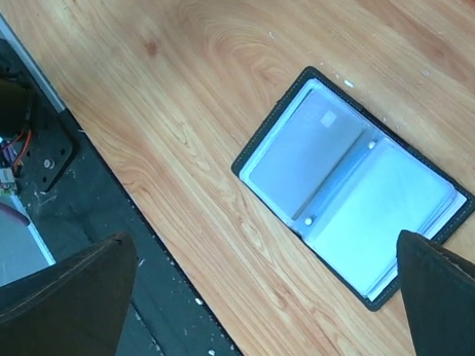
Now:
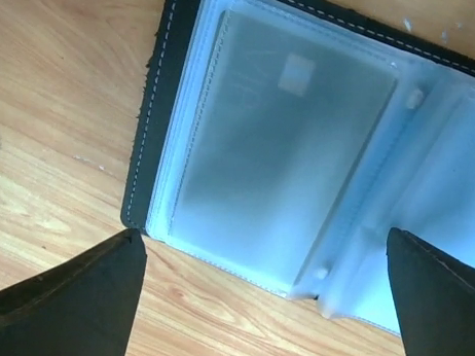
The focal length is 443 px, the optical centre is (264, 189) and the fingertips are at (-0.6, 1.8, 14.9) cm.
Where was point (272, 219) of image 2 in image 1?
[298, 184]
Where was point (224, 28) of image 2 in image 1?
[309, 94]
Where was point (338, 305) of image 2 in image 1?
[313, 243]
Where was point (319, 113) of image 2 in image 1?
[331, 138]
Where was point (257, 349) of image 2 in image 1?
[264, 270]
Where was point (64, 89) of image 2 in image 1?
[243, 104]
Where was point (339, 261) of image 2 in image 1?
[318, 217]
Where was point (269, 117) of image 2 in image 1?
[312, 132]
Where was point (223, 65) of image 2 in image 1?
[303, 107]
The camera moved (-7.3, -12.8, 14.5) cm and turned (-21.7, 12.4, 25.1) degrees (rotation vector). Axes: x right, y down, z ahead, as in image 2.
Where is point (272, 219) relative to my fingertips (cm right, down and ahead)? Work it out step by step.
Same point in image 1: (298, 184)
Lens distortion: small
Corrected for the turn = (298, 184) rotated by (21.7, -12.4, -25.1) degrees = (157, 18)
Shift in y = 18 − 219 = -201 px
Pixels from centre = 18 − 189 = -171 px
Depth = (focal length × move down − pixels from centre × move ahead) ÷ shift = (443 × (-12.8) − (-171) × 14.5) ÷ (-201) = (-5670.4 − (-2479.5)) ÷ (-201) = -3190.9 ÷ (-201) = 15.9 cm
Right of the camera = (x − centre x) × depth ÷ focal length = (272 − 264) × 15.9 ÷ 443 = 0.3 cm
Down from the camera = (y − centre y) × depth ÷ focal length = (219 − 189) × 15.9 ÷ 443 = 1.1 cm
Offset = (right, down, depth) − fingertips = (0.3, 1.1, 15.9) − (-0.6, 1.8, 14.9) = (0.9, -0.7, 1.0) cm
Between the fingers? maybe
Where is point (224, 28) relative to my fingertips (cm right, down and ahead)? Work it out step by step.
Same point in image 1: (309, 94)
Lens distortion: small
Corrected for the turn = (309, 94) rotated by (21.7, -12.4, -25.1) degrees = (119, -95)
Shift in y = -95 − 28 = -123 px
Pixels from centre = -95 − 189 = -284 px
Depth = (focal length × move down − pixels from centre × move ahead) ÷ shift = (443 × (-12.8) − (-284) × 14.5) ÷ (-123) = (-5670.4 − (-4118)) ÷ (-123) = -1552.4 ÷ (-123) = 12.6 cm
Right of the camera = (x − centre x) × depth ÷ focal length = (224 − 264) × 12.6 ÷ 443 = -1.1 cm
Down from the camera = (y − centre y) × depth ÷ focal length = (28 − 189) × 12.6 ÷ 443 = -4.6 cm
Offset = (right, down, depth) − fingertips = (-1.1, -4.6, 12.6) − (-0.6, 1.8, 14.9) = (-0.5, -6.4, -2.3) cm
Between the fingers? no
